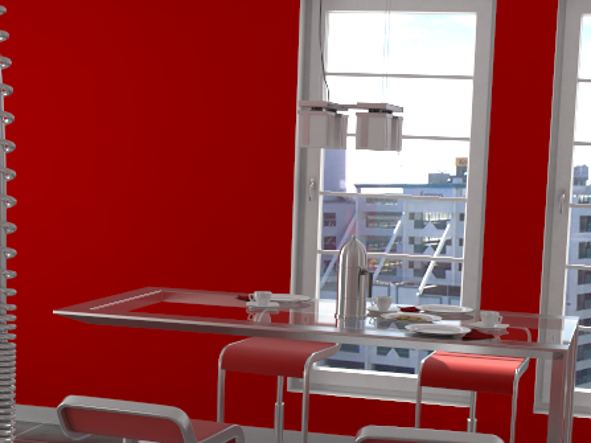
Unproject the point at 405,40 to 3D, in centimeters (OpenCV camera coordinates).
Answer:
(56, -92, 605)

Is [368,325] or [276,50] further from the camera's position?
[276,50]

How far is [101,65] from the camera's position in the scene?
21.0ft

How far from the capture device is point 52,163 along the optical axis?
650cm

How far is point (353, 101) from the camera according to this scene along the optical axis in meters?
6.14

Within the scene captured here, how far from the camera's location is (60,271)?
6.52 meters

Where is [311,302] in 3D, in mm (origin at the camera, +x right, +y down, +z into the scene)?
(61, 304, 4411)

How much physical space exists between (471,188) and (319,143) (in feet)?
7.22

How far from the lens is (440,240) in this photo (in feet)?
19.8

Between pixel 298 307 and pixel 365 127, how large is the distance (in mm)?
752

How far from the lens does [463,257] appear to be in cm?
601

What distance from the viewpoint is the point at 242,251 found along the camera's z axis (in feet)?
20.4

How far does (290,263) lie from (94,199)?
1149mm

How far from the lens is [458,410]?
19.5 feet

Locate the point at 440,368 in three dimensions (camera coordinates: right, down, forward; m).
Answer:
(0.58, 0.59, 4.66)

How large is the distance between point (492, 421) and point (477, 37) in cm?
194

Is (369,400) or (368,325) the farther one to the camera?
(369,400)

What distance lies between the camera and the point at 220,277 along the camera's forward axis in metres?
6.26

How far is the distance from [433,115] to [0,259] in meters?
4.88

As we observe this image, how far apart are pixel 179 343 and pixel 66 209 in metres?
0.96

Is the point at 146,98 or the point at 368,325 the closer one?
the point at 368,325
